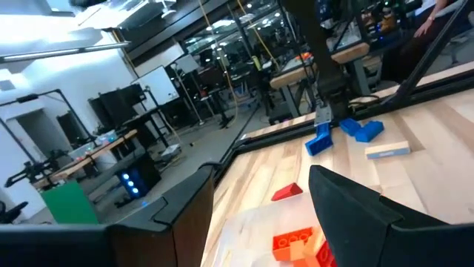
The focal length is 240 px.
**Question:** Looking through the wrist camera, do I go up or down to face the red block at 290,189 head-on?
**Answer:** Down in the wrist-cam view.

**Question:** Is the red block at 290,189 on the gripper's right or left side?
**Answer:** Easy: right.

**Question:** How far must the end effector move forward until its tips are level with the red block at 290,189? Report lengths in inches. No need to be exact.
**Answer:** About 12 in.

